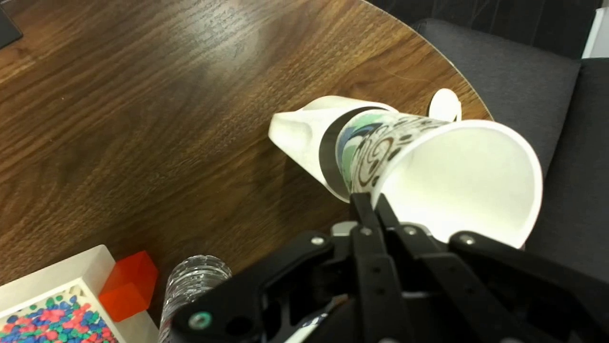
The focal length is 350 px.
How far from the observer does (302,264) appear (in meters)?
0.11

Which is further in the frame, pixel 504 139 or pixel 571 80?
pixel 571 80

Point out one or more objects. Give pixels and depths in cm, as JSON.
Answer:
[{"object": "red block", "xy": [128, 286], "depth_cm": 29.0}]

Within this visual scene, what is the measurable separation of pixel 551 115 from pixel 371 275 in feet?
4.95

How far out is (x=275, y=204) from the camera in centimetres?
36.9

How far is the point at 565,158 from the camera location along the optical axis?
131.8 cm

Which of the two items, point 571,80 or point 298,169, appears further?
point 571,80

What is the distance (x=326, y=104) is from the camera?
12.44 inches

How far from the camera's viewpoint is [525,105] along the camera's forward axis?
4.087ft

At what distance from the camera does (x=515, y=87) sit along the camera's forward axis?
3.986 feet

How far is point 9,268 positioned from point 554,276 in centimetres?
41.1

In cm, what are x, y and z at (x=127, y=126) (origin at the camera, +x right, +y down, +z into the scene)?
(-16.1, -4.3, 31.3)

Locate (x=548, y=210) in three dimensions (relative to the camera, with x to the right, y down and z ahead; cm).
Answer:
(94.0, 14.1, 135.8)

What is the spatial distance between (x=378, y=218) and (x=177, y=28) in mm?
258

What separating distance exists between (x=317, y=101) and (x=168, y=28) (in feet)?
0.48

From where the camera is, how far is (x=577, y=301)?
9.2cm

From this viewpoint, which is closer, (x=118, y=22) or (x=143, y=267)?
(x=118, y=22)

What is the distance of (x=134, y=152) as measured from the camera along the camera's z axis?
320 millimetres
